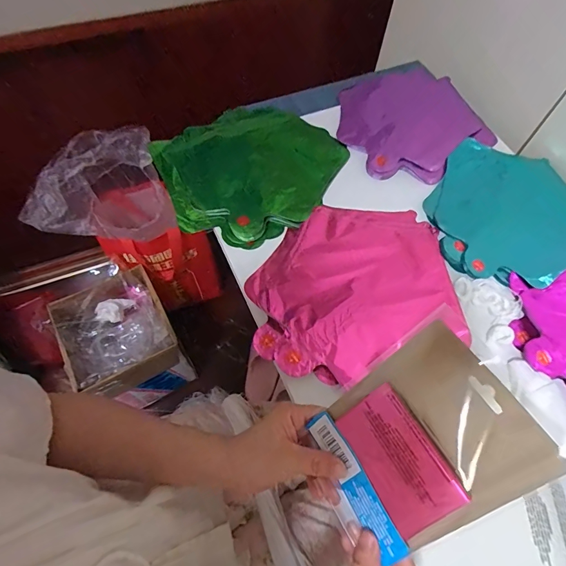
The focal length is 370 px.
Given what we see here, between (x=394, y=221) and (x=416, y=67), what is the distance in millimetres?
390

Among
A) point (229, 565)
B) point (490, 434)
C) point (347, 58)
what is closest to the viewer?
point (490, 434)

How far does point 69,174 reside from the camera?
849 millimetres

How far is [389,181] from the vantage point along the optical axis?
21.42 inches

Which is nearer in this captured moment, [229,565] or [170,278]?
[229,565]

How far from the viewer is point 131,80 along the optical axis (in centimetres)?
89.9

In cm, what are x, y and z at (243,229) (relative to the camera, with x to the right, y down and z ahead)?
(-5.1, -7.0, 48.1)

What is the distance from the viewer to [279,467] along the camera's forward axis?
0.308 m

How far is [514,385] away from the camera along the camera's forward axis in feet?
1.313

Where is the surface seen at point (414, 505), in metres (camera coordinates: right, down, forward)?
(0.091, 0.154, 0.258)

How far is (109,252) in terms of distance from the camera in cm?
94.2

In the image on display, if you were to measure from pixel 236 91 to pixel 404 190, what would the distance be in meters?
0.657

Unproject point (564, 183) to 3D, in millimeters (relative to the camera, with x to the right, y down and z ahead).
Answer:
(442, -157, 583)

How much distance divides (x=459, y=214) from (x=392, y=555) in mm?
427

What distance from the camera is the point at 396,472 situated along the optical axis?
0.268 m

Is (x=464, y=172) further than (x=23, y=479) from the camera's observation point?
Yes

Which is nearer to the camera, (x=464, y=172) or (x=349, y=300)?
(x=349, y=300)

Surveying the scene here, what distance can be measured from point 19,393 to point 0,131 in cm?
74.5

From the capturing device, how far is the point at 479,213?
536 millimetres

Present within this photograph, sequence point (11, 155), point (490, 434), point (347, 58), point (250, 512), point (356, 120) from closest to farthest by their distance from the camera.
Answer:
point (490, 434) < point (250, 512) < point (356, 120) < point (11, 155) < point (347, 58)

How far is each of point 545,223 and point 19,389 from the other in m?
0.666

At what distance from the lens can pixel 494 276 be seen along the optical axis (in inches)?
18.55

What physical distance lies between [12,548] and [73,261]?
4.200ft
